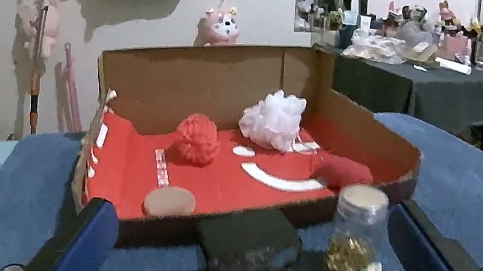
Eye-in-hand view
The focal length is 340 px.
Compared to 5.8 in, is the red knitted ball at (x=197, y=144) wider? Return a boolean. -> False
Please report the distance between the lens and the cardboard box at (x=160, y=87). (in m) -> 0.497 m.
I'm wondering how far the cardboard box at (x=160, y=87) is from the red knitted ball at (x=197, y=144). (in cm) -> 12.7 cm.
